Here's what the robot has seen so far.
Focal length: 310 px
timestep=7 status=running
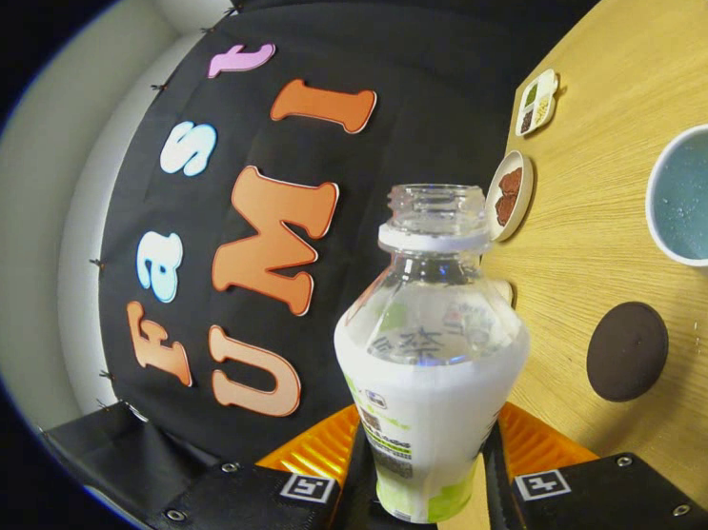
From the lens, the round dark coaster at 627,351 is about 6.9 inches away.
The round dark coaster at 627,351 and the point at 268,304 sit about 30.0 inches from each other.
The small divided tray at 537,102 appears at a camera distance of 20.3 inches.
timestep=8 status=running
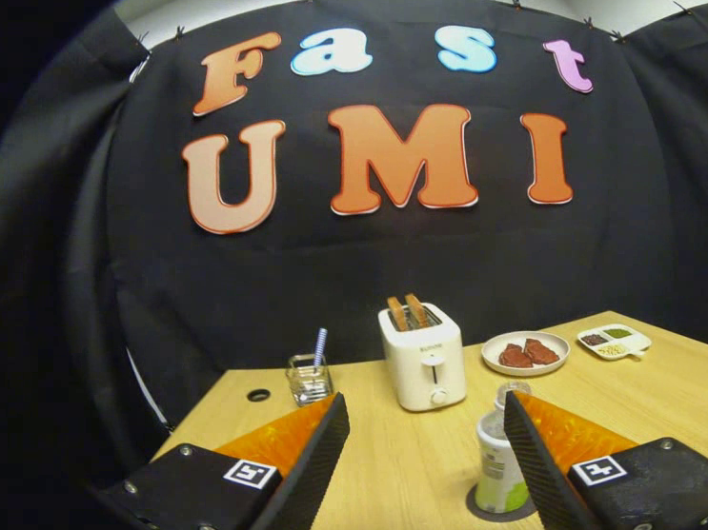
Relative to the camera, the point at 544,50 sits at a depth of 27.5 inches.
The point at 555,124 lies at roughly 28.2 inches from the camera.
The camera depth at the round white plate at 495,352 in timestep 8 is 24.4 inches.
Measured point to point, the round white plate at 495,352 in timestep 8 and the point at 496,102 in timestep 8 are 30.7 inches apart.
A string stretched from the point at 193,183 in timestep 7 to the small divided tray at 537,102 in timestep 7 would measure 37.9 inches.
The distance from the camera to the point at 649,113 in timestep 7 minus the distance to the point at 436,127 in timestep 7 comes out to -21.1 inches.
